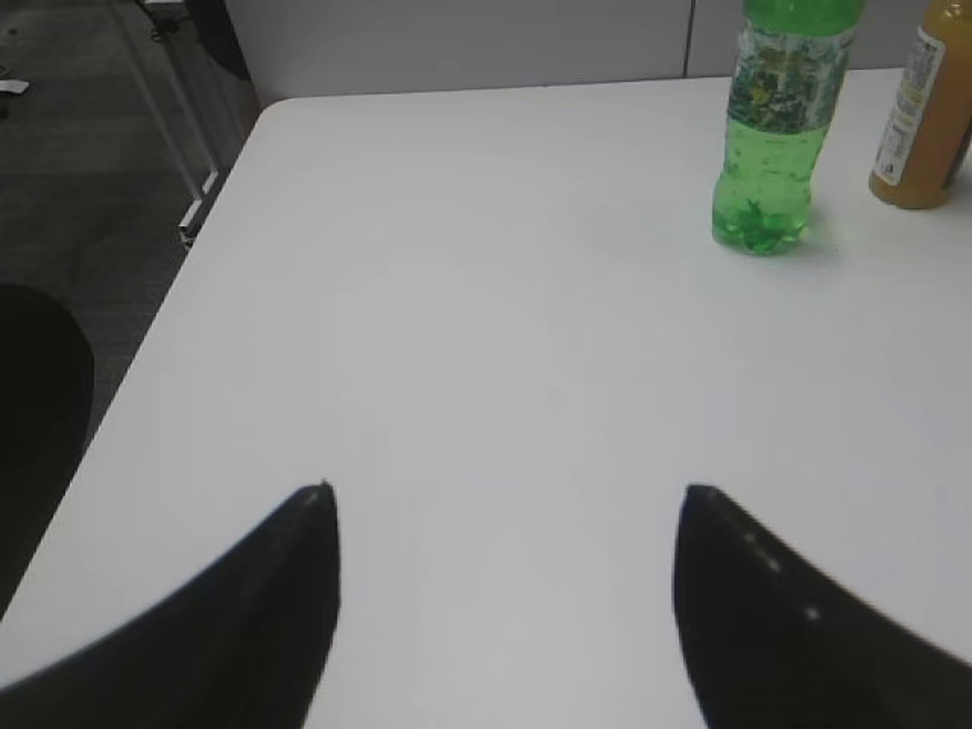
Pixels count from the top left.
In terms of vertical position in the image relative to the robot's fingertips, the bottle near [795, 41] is further up.
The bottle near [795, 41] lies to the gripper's right.
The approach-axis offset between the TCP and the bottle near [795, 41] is 11.5 inches.
